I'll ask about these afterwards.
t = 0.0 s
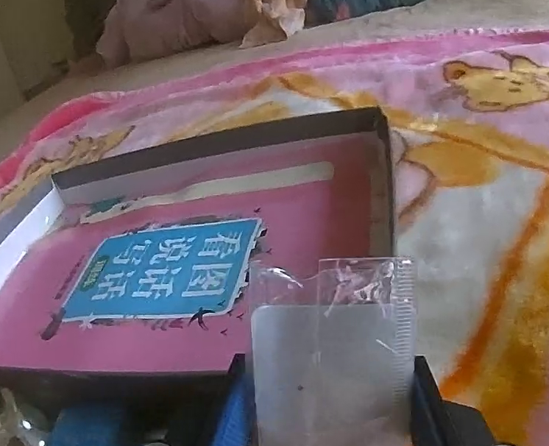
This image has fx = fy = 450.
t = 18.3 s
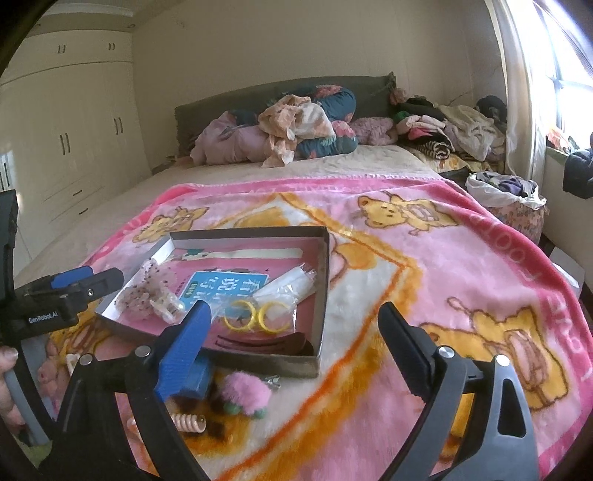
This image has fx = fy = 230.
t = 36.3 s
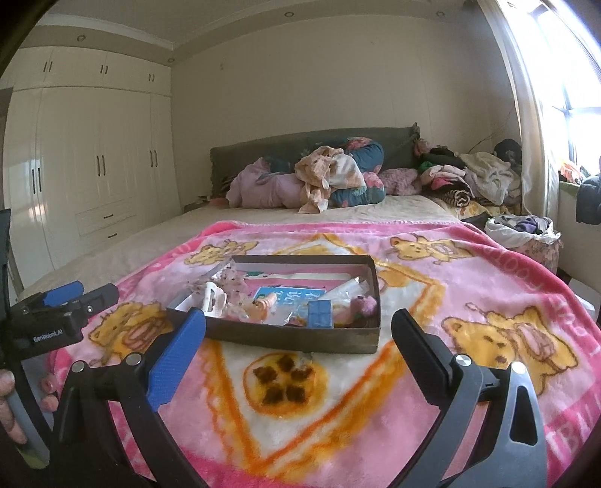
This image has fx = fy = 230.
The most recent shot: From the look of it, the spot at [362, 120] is 200.4cm from the camera.
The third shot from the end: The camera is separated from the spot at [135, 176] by 37.5cm.
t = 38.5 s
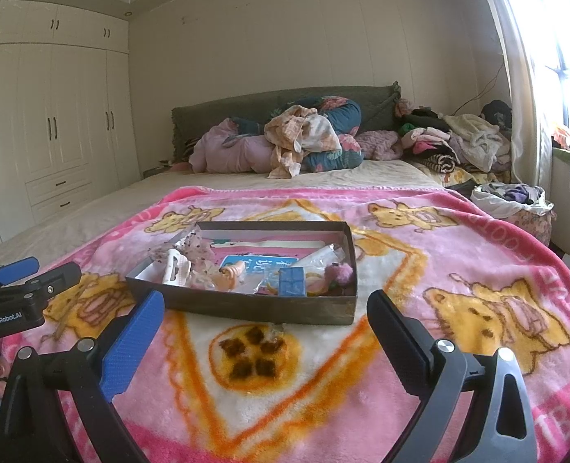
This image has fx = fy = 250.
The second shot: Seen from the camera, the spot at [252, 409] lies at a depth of 14.0cm.
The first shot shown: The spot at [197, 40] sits 125.3cm from the camera.
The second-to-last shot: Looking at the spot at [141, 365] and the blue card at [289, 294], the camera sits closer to the spot at [141, 365].
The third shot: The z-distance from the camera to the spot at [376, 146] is 136.9cm.
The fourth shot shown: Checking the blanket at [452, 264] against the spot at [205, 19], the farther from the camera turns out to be the spot at [205, 19].
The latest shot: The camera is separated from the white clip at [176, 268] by 32.7cm.
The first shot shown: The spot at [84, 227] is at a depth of 35.7cm.
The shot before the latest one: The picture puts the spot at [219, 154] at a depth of 231.8cm.
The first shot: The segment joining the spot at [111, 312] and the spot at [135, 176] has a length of 16.1cm.
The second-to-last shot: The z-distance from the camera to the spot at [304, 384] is 20.8cm.
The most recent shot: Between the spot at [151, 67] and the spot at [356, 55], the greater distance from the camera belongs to the spot at [151, 67].
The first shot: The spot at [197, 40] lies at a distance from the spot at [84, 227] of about 104.9cm.
